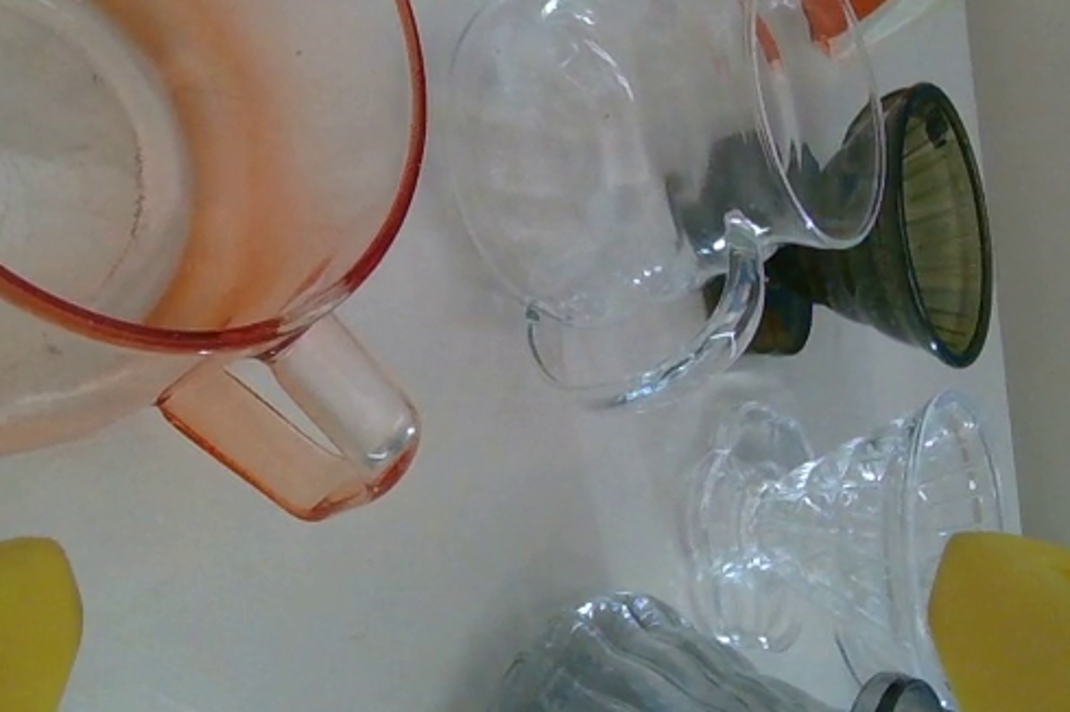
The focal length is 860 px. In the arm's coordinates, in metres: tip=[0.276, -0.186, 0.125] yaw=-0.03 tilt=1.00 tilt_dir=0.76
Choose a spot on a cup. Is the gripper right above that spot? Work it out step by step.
Cup: at (105, 70)
Where the gripper would land: (91, 519)
Gap right in the image ≈ -0.006 m
Gap up in the image ≈ 0.091 m
Image right, in the arm's axes = (cos(yaw), sin(yaw)) = (cos(-0.03), sin(-0.03)) = (1.000, -0.030)
Image up, in the arm's axes = (-sin(yaw), cos(yaw)) = (0.030, 1.000)
Move = gap right × image right + gap up × image up = -0.006 × (1.000, -0.030) + 0.091 × (0.030, 1.000) = (-0.003, 0.091) m
Goal = tip + move = (0.276, -0.186) + (-0.003, 0.091) = (0.273, -0.095) m
Distance to move = √((-0.003)² + 0.091²) = 0.091 m
Lined up (within 0.02 m)? 0.091 ≥ 0.02, so no
